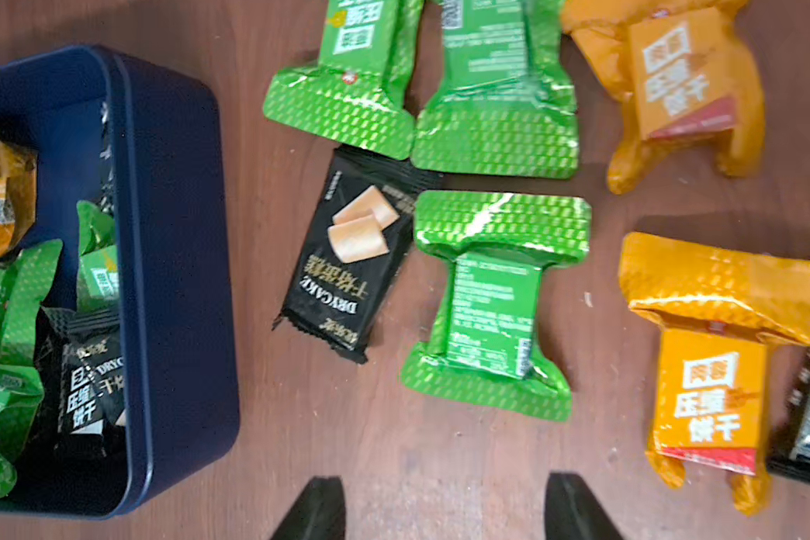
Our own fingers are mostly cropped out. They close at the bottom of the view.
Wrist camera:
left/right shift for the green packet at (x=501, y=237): 0.017 m right.
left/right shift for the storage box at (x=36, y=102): 0.234 m left.
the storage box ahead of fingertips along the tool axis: 0.220 m.
